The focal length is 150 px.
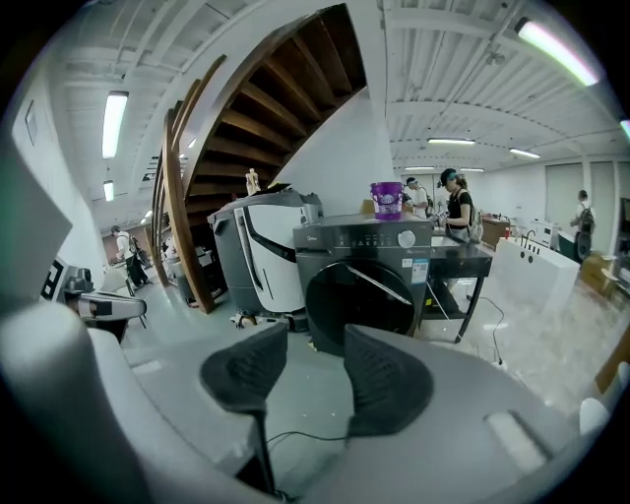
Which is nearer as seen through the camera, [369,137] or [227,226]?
[227,226]

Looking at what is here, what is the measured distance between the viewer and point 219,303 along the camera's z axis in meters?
1.65

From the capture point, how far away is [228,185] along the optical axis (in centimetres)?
165.1

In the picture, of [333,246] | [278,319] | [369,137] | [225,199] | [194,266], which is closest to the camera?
[333,246]

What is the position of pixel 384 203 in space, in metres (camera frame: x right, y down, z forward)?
(0.332, -0.242, 0.661)

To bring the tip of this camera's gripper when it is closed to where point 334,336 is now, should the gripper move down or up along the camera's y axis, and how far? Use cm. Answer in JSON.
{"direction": "down", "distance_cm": 38.4}

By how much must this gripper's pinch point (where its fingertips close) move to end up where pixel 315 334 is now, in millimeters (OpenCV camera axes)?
(7, 454, 762)

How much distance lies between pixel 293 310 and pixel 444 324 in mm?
1509

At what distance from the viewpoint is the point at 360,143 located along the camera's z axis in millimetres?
1661

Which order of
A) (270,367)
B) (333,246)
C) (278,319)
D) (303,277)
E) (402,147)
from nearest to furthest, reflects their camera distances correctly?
(270,367) → (333,246) → (303,277) → (278,319) → (402,147)

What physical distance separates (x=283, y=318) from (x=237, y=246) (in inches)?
25.55

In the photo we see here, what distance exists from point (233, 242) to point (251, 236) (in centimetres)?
15.8

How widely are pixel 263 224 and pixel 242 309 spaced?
74.5cm

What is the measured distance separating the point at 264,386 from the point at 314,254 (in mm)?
613

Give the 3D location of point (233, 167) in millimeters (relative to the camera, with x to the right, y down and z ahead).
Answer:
(-947, -995, 1466)

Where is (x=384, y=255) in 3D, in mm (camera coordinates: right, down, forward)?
(266, 8, 545)

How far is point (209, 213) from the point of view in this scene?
5.729 feet

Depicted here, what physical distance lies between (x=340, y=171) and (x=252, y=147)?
3.691ft

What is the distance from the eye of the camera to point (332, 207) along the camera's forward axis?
6.461ft

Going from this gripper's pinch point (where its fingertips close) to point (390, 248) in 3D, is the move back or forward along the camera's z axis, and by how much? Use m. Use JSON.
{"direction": "forward", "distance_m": 0.424}

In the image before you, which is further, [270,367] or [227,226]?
[227,226]

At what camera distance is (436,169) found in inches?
140.70

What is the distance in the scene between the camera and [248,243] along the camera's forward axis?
92.5 centimetres

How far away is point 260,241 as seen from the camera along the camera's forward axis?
91.5 cm

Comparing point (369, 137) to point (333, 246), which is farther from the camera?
point (369, 137)

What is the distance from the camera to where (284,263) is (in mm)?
952

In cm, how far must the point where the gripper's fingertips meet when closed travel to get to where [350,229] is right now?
50.6
